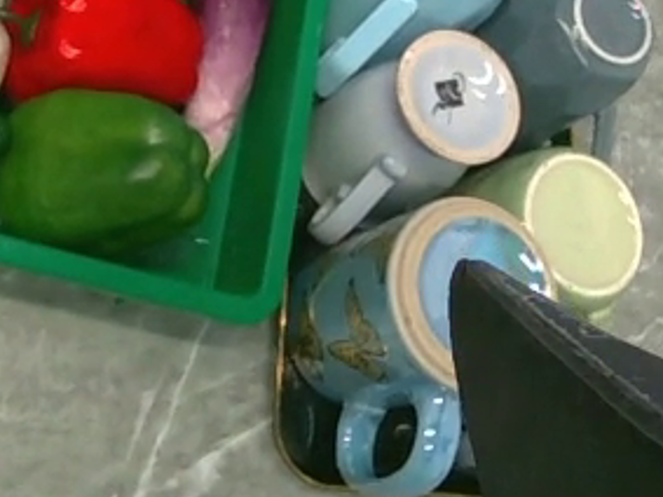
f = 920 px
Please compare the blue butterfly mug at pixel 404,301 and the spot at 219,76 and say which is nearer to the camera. The blue butterfly mug at pixel 404,301, I think.
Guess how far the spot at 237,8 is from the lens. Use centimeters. 45.7 centimeters from the camera.
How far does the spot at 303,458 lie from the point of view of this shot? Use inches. Around 18.5 inches.
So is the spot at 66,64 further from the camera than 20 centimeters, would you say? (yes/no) Yes.
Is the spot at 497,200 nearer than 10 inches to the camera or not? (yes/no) No.
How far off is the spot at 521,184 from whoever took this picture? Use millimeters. I'd estimate 454 millimeters.
